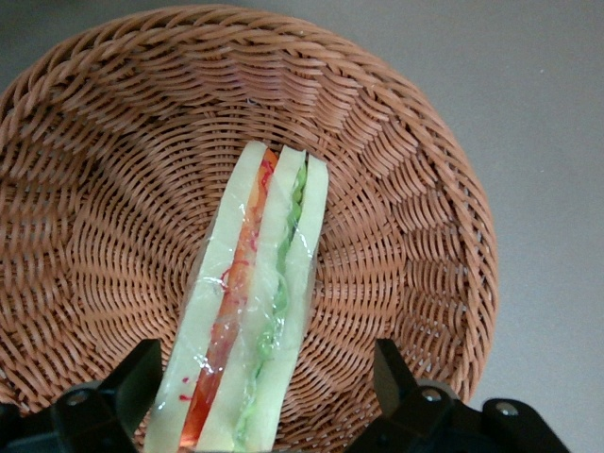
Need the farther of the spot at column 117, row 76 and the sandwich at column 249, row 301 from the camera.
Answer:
The spot at column 117, row 76 is farther.
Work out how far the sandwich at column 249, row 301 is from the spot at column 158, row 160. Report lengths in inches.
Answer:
Estimated: 4.7 inches.
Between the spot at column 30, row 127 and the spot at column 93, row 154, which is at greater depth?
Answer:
The spot at column 93, row 154 is the farther one.
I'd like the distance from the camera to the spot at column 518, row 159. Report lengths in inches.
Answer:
About 9.1 inches.
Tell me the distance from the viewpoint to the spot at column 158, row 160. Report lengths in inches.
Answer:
8.6 inches from the camera.
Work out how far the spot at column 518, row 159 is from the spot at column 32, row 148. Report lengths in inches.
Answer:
Estimated: 11.1 inches.
